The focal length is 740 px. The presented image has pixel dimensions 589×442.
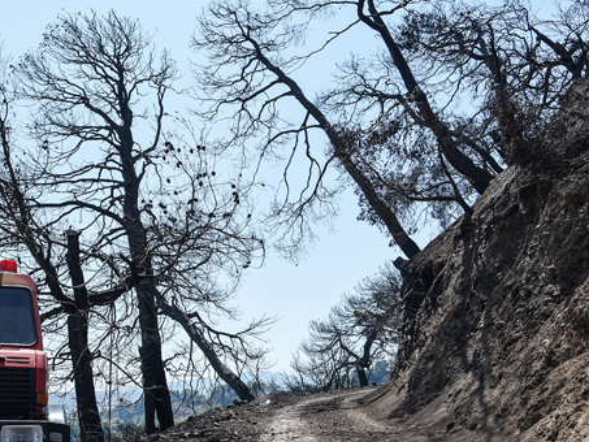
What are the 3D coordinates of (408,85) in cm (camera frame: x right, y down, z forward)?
(316, -382, 2198)

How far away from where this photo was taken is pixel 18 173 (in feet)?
47.9

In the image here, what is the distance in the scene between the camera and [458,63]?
19.4 metres

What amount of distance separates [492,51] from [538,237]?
5159mm

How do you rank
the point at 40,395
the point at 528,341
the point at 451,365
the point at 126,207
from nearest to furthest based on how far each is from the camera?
the point at 40,395 < the point at 528,341 < the point at 451,365 < the point at 126,207

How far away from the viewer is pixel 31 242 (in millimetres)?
9786

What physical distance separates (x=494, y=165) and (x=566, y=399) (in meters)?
12.4

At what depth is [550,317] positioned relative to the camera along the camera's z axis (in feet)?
36.4

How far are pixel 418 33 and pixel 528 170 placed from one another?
8066 mm

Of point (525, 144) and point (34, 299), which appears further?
point (525, 144)

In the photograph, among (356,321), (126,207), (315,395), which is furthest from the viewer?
(356,321)

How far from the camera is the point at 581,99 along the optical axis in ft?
42.2

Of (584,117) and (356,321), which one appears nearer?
(584,117)

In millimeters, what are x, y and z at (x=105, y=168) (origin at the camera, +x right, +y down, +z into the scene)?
(-5113, -1440, 19741)

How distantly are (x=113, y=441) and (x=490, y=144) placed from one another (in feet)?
37.4

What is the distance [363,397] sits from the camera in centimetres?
2068

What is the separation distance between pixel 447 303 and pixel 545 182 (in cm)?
453

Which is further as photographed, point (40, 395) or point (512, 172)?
point (512, 172)

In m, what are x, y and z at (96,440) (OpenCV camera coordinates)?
(-3.86, 4.30, 13.98)

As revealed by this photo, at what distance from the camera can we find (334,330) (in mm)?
41972

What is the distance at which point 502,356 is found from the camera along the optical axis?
39.2ft

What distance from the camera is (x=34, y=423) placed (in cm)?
636

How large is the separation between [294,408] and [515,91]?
988cm
